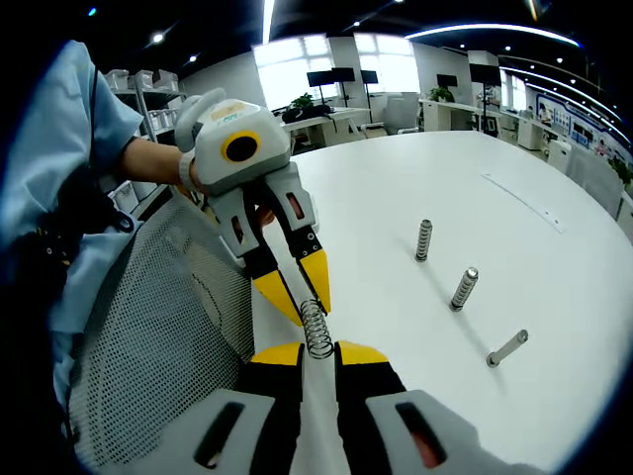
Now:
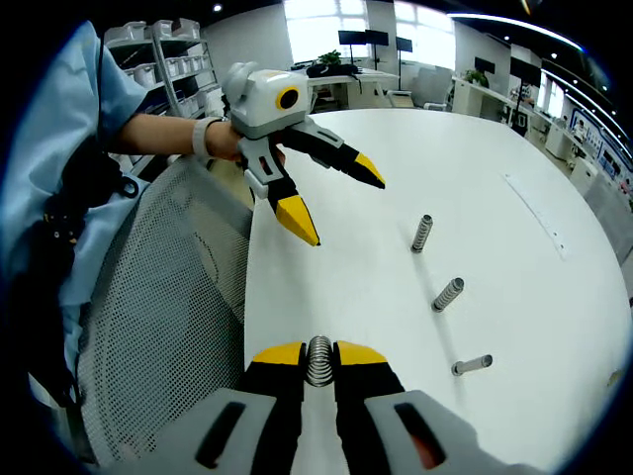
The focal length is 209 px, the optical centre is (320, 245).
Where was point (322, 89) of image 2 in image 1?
[299, 134]
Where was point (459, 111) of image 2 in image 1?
[431, 130]
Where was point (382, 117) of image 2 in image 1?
[360, 148]
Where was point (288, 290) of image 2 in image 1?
hidden
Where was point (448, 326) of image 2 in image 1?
[470, 321]
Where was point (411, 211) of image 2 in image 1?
[407, 224]
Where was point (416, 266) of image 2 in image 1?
[424, 273]
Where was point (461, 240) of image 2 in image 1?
[461, 241]
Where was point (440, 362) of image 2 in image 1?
[471, 358]
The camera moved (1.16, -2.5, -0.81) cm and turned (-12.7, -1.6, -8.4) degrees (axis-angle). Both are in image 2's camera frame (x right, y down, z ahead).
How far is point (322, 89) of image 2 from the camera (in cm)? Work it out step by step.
Same point in image 1: (299, 134)
Lens distortion: too large to triangulate
Depth by eye ≈ 295.1 cm
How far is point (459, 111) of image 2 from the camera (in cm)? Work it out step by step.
Same point in image 1: (431, 130)
Lens distortion: too large to triangulate
Depth by eye ≈ 247.0 cm
